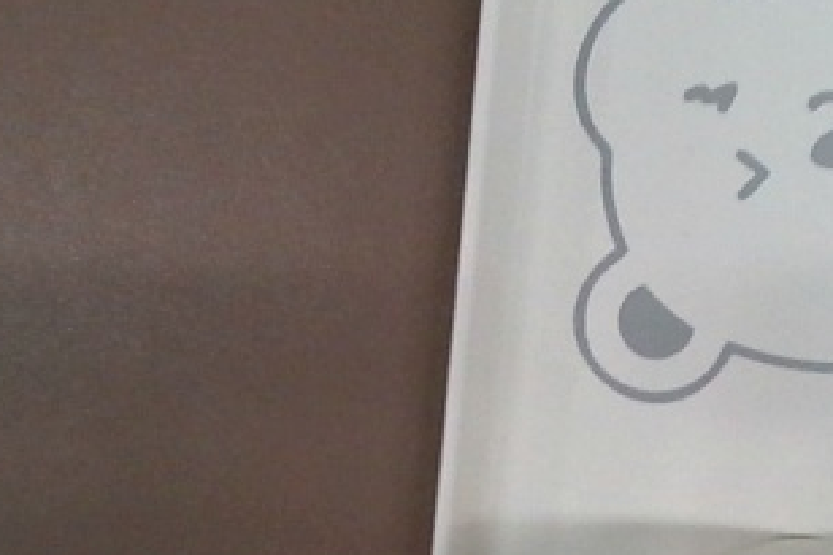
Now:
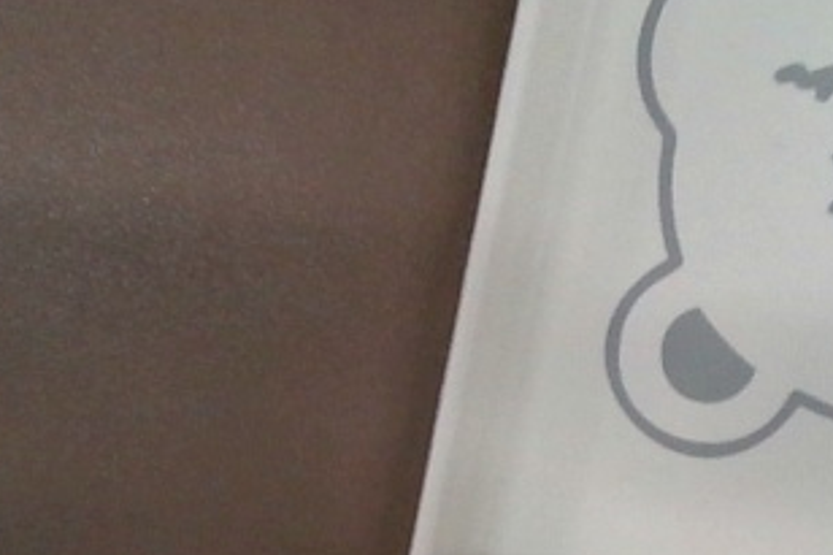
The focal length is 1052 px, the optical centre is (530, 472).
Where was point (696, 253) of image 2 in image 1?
[638, 241]
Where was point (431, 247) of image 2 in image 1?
[428, 259]
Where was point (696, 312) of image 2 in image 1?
[643, 289]
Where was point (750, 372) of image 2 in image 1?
[690, 331]
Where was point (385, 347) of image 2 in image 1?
[400, 342]
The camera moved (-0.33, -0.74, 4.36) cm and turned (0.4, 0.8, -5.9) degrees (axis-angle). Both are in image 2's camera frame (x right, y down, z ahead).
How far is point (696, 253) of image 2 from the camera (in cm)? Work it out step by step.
Same point in image 1: (638, 241)
Lens distortion: small
Without the rotation = (638, 241) rotated by (-0.4, -0.8, 5.9) degrees = (646, 261)
Disparity in x = 646 - 696 = -50 px
Pixels from centre = 646 - 530 = 116 px
Depth = (focal length × move right - pixels from centre × move ahead) / disparity = (1052 × (-0.33) - 116 × 4.36) / (-50) = (-347.16 - 505.76) / (-50) = -852.92 / (-50) = 17.1 cm
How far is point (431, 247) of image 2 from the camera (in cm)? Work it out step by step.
Same point in image 1: (428, 259)
Lens distortion: small
Without the rotation = (428, 259) rotated by (-0.4, -0.8, 5.9) degrees = (435, 256)
Disparity in y = 256 - 247 = 9 px, too small to triangulate
Depth ≈ 17.0 cm
